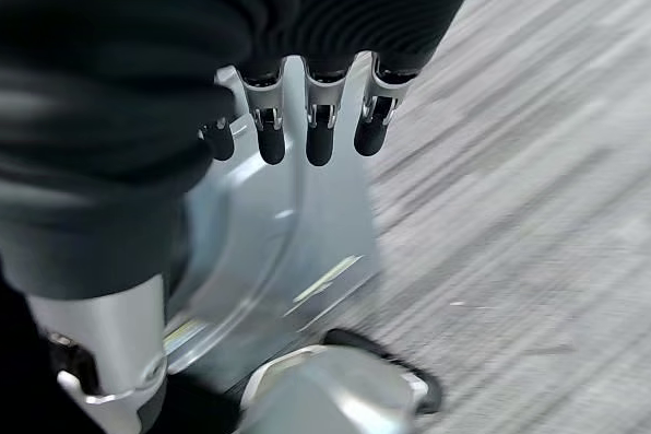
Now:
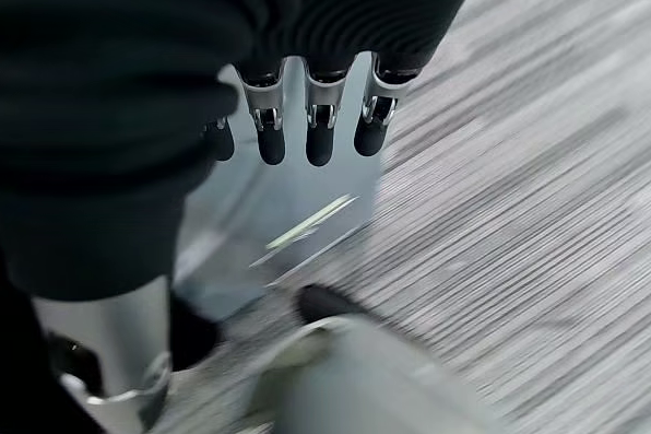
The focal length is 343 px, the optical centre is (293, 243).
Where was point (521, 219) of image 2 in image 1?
[513, 254]
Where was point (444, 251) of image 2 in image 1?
[445, 288]
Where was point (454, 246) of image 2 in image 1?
[455, 282]
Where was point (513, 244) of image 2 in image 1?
[508, 277]
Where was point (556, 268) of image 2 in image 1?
[550, 297]
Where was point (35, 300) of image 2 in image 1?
on the gripper
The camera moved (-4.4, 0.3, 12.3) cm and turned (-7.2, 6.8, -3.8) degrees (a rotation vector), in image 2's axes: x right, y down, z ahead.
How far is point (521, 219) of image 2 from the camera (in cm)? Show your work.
In image 1: (513, 254)
Lens distortion: small
Corrected for the turn = (513, 254) rotated by (7.2, -6.8, 3.8) degrees = (460, 224)
Disparity in x = 460 - 521 = -61 px
Pixels from centre = 460 - 293 = 167 px
Depth = (focal length * move right - pixels from centre * move ahead) / disparity = (343 * (-4.4) - 167 * 12.3) / (-61) = (-1509.2 - 2054.1) / (-61) = -3563.3 / (-61) = 58.4 cm
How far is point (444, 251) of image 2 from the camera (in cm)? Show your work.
In image 1: (445, 288)
Lens distortion: small
Corrected for the turn = (445, 288) rotated by (7.2, -6.8, 3.8) degrees = (396, 252)
Disparity in x = 396 - 444 = -48 px
Pixels from centre = 396 - 293 = 103 px
Depth = (focal length * move right - pixels from centre * move ahead) / disparity = (343 * (-4.4) - 103 * 12.3) / (-48) = (-1509.2 - 1266.9) / (-48) = -2776.1 / (-48) = 57.8 cm
